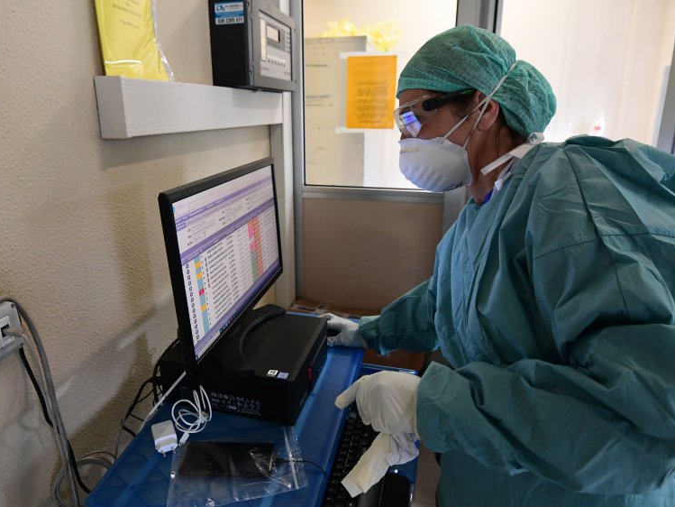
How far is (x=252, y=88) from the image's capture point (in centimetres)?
138

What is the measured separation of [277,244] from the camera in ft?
4.22

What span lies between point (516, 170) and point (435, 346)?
1.93ft

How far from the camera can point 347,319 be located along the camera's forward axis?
136 centimetres

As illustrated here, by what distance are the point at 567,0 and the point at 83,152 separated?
1.67m

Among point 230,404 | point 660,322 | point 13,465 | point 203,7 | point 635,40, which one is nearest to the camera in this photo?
point 660,322

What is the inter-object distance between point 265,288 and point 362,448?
46 cm

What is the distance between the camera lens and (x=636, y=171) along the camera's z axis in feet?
2.31

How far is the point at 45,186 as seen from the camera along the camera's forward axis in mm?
777

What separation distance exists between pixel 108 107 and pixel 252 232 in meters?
0.39

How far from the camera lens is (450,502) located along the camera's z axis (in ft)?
3.07

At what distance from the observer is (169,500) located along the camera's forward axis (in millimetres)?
765

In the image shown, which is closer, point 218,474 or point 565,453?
point 565,453

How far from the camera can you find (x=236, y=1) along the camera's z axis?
1.20m

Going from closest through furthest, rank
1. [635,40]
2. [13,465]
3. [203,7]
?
[13,465] → [203,7] → [635,40]

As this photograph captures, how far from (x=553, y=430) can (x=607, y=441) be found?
2.6 inches

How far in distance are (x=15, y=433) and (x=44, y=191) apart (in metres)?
0.40

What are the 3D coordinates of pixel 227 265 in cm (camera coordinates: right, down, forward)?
(-23, 3, 96)

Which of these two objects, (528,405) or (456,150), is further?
(456,150)

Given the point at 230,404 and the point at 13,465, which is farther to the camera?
the point at 230,404

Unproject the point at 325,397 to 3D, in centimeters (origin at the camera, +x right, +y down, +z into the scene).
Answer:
(-2, 32, 103)

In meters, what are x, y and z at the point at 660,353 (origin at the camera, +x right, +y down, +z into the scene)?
(0.41, 0.13, 0.57)

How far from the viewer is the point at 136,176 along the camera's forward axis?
1.01 metres
